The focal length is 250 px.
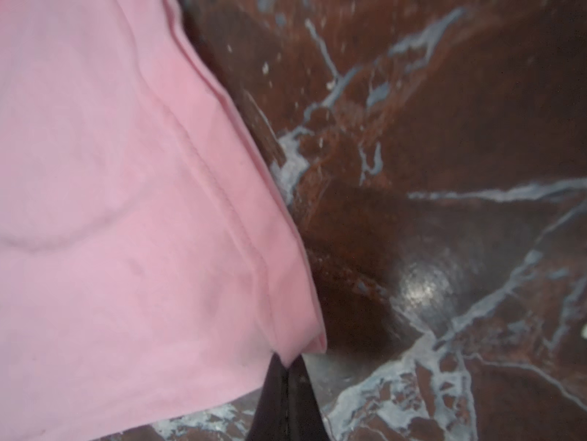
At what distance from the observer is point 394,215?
0.089 metres

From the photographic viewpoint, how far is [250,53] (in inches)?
3.42

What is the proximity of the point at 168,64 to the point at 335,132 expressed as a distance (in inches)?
2.52

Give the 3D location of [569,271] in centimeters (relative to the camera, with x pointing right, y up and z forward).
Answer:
(8.9, -1.5, 8.3)

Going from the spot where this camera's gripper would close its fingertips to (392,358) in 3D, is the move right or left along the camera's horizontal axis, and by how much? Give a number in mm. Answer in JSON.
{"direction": "right", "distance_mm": 44}

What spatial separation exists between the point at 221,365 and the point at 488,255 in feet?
0.375

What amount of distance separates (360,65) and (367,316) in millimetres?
84

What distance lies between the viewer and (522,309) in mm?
88

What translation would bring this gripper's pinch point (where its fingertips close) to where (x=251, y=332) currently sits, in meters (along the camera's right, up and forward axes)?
(-0.013, 0.006, 0.012)

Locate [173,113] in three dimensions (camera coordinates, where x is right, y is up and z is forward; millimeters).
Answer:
(-45, 37, 91)

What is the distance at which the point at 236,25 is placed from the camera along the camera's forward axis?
0.281 ft

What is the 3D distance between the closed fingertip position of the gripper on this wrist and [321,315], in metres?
0.023

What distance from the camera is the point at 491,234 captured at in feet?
0.279

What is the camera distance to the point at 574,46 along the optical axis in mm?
73

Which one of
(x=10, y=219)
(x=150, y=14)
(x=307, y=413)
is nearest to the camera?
(x=307, y=413)

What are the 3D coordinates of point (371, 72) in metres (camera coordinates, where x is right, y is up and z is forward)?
(0.025, 0.045, 0.082)

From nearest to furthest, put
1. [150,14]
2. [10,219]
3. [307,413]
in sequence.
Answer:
[307,413] < [150,14] < [10,219]

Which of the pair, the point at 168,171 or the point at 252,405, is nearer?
the point at 168,171

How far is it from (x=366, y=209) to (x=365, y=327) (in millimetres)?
44

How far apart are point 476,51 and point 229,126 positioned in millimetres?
80

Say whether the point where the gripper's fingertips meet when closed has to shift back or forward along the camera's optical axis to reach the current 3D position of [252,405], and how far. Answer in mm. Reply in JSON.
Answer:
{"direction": "forward", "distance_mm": 22}

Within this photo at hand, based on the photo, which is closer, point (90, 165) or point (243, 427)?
point (90, 165)

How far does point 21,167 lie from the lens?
10.5 cm

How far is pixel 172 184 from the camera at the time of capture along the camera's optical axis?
9.6cm

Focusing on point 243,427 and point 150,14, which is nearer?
point 150,14

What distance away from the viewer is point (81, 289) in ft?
0.369

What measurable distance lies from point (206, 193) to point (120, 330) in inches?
3.10
